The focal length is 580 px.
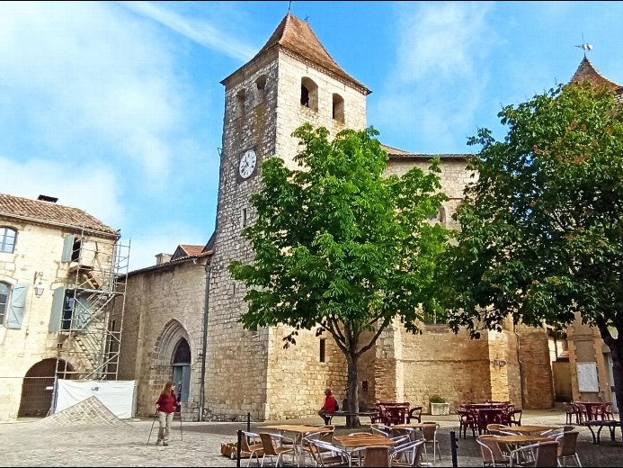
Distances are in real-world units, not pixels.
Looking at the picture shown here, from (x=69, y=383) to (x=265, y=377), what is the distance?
6.24 meters

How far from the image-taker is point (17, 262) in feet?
66.3

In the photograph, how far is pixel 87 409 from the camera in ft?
60.8

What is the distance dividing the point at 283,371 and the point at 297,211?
739 centimetres

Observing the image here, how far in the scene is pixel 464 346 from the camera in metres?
20.7

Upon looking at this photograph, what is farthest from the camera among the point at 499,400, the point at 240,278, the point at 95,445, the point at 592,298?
the point at 499,400

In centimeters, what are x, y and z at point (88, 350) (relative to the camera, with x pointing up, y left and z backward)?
(-459, 877, -2345)

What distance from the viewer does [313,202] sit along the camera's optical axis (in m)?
14.2

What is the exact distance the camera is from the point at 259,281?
13972 millimetres

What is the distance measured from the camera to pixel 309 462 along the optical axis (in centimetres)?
1016

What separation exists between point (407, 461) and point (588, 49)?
987 inches

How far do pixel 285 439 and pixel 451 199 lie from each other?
46.3 feet

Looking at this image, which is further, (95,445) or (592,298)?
(95,445)

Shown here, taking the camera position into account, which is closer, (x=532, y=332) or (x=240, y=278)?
(x=240, y=278)

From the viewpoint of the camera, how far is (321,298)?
12.9m

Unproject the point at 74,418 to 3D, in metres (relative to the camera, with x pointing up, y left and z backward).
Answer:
(-5.57, 7.17, -18.05)

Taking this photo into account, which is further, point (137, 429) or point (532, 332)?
point (532, 332)

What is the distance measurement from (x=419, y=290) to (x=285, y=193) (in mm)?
4002

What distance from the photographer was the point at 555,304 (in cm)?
975

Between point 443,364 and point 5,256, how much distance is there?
597 inches

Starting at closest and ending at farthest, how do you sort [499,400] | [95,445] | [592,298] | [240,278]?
[592,298]
[95,445]
[240,278]
[499,400]

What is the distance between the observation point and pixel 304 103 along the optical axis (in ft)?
81.8

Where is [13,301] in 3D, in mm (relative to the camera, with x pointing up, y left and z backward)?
(-2228, 9905, -19905)
